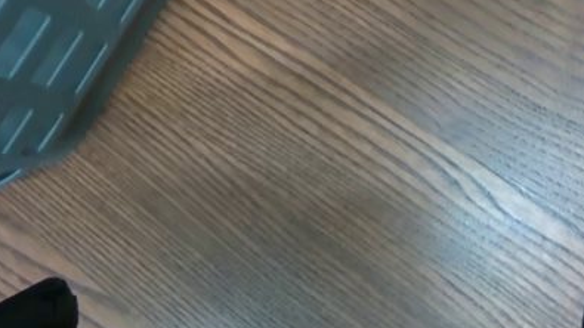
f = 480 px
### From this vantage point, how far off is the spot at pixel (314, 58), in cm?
Seen from the camera, the spot at pixel (314, 58) lies at a depth of 24.8 centimetres.

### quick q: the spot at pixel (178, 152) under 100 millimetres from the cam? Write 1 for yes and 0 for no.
0

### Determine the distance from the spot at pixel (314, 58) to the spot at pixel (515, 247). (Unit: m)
Going straight from the spot at pixel (314, 58) to the spot at pixel (515, 247) covers 0.138 metres.

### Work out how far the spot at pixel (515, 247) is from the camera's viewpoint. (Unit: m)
The z-distance from the camera to the spot at pixel (515, 247) is 0.229 metres.

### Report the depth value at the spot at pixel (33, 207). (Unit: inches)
The spot at pixel (33, 207) is at a depth of 10.7 inches.

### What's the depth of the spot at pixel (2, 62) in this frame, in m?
The camera sees the spot at pixel (2, 62) at a depth of 0.162 metres.

